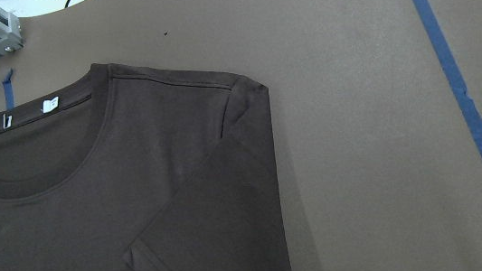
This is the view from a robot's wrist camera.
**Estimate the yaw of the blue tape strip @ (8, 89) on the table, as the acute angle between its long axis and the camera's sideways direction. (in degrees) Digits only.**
82

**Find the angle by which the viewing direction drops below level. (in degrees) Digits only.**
68

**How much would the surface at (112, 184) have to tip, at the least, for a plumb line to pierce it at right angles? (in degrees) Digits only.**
0

